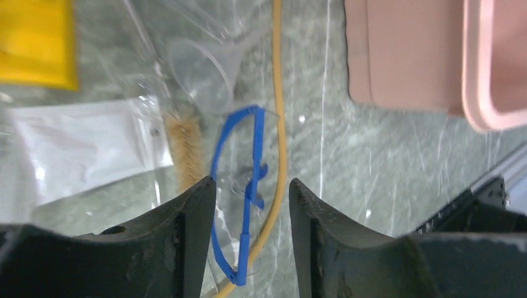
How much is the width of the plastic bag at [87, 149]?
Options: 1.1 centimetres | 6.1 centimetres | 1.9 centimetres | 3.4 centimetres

6.1 centimetres

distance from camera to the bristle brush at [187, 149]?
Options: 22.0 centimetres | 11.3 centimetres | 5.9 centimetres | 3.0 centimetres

22.0 centimetres

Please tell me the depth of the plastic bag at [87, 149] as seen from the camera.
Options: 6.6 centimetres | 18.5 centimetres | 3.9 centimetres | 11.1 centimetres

18.5 centimetres

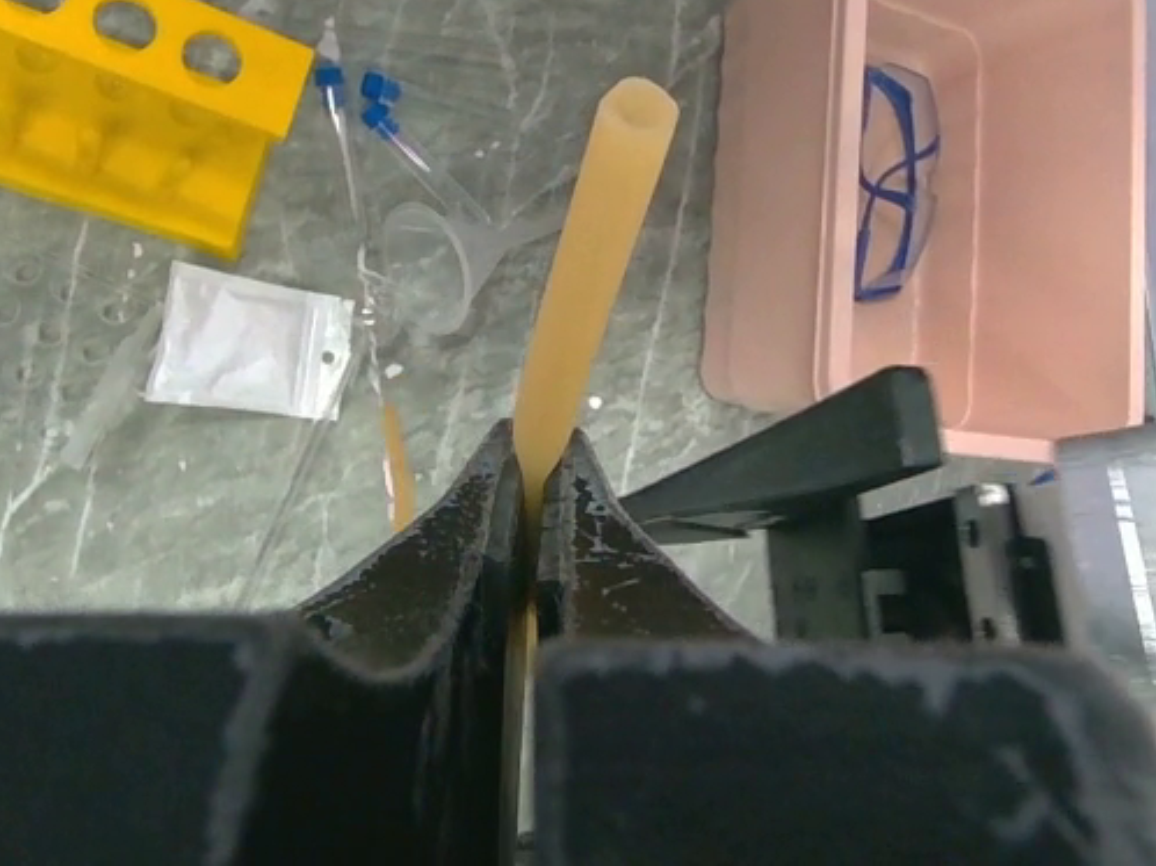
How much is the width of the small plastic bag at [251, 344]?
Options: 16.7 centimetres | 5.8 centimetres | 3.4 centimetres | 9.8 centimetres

5.8 centimetres

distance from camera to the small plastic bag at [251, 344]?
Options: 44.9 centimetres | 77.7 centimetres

44.9 centimetres

